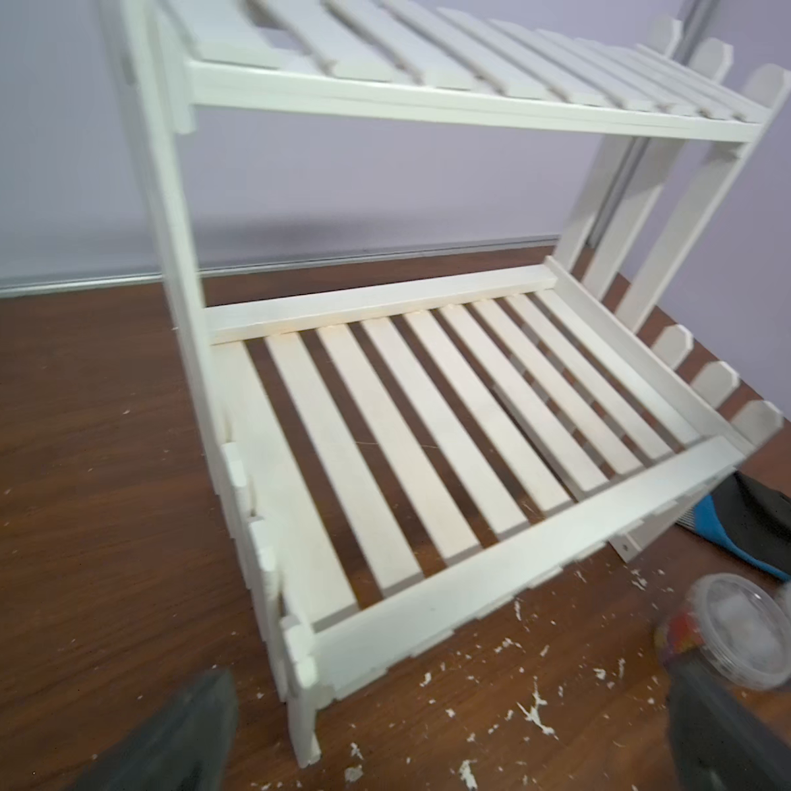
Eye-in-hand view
<question>my fingertips and the lid at x=746, y=630: how far apart?</question>
<answer>The fingertips are 12.0 inches from the lid at x=746, y=630.</answer>
